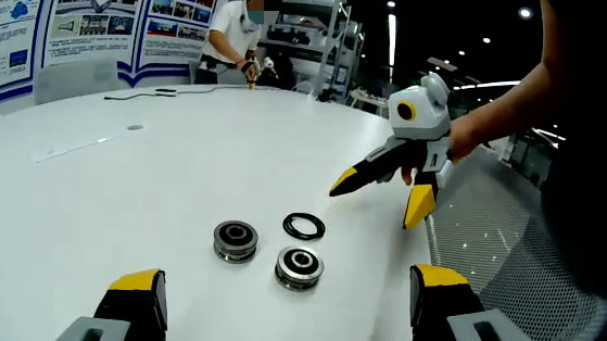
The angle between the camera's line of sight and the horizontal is 24 deg.
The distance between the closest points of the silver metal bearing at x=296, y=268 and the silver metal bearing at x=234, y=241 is 0.02 m.
